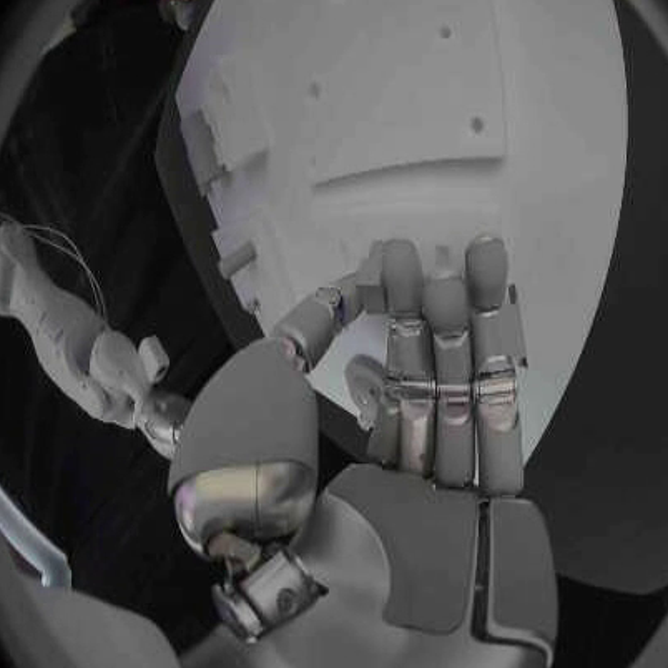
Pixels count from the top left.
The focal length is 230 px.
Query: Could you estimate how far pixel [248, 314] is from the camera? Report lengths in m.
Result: The camera is 0.398 m from pixel [248, 314].
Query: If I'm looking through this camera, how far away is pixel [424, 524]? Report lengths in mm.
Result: Depth: 59 mm.
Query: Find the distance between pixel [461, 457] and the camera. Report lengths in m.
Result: About 0.077 m.
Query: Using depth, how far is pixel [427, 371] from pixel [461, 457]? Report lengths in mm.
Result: Around 32 mm, point to point.
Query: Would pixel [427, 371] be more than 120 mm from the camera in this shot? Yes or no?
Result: No.
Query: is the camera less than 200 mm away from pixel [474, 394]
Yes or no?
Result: Yes.
